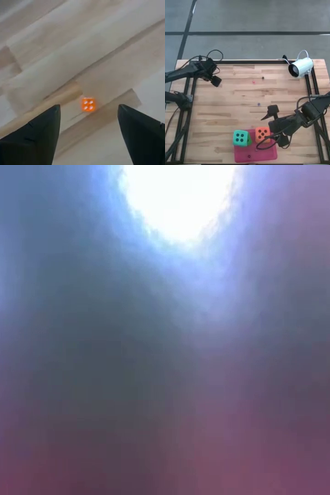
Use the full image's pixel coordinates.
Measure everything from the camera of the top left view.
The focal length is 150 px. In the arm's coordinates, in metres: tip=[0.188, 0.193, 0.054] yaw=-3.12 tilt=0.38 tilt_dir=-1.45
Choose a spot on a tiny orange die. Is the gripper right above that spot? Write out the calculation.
Tiny orange die: pixel (88, 105)
Spot straight below the gripper: (88, 102)
Gap right in the image ≈ 0.001 m
Gap up in the image ≈ -0.003 m
Image right, in the arm's axes = (cos(yaw), sin(yaw)) = (cos(-3.12), sin(-3.12)) = (-1.000, -0.022)
Image up, in the arm's axes = (-sin(yaw), cos(yaw)) = (0.022, -1.000)
Move = gap right * image right + gap up * image up = 0.001 * (-1.000, -0.022) + (-0.003) * (0.022, -1.000) = (-0.001, 0.003) m
New position = tip + move = (0.188, 0.193) + (-0.001, 0.003) = (0.187, 0.196) m
Distance to move = sqrt((-0.001)^2 + 0.003^2) = 0.003 m
Lined up (within 0.02 m)? 0.003 < 0.02, so yes
